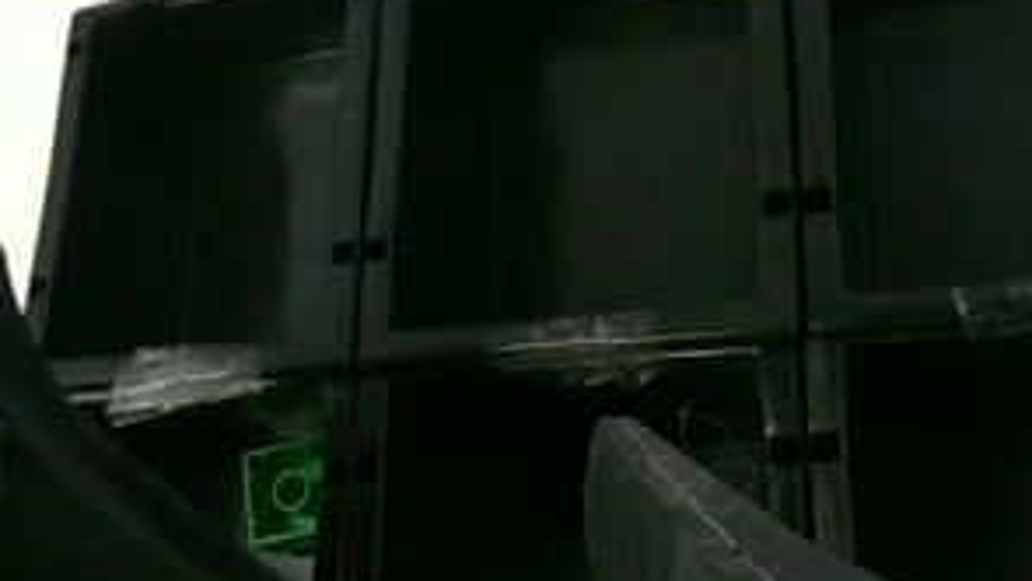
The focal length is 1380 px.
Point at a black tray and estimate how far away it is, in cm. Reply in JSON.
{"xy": [578, 85], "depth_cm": 47.9}
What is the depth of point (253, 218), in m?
0.521
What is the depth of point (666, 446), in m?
0.134
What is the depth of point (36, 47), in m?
0.603
